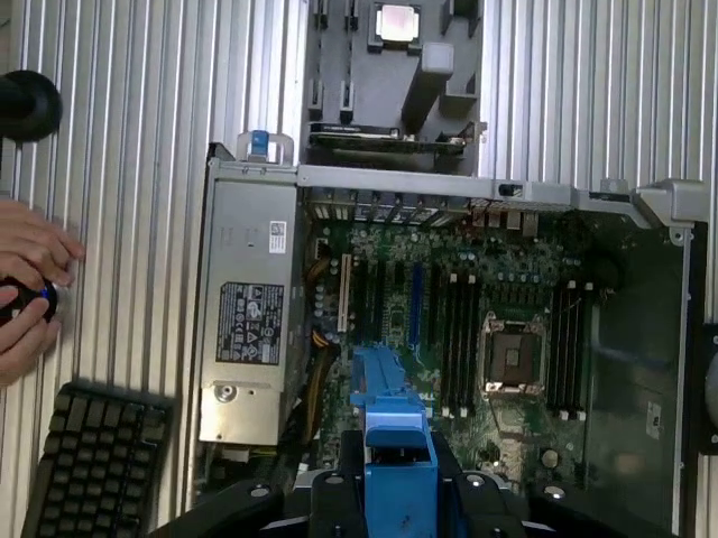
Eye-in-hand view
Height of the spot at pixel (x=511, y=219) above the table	5 cm
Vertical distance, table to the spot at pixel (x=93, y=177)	0 cm
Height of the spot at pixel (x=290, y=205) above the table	17 cm
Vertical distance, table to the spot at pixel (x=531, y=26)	0 cm
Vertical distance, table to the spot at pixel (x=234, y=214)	17 cm
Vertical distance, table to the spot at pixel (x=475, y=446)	2 cm
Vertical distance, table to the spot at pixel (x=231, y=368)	17 cm
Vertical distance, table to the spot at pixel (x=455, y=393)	2 cm
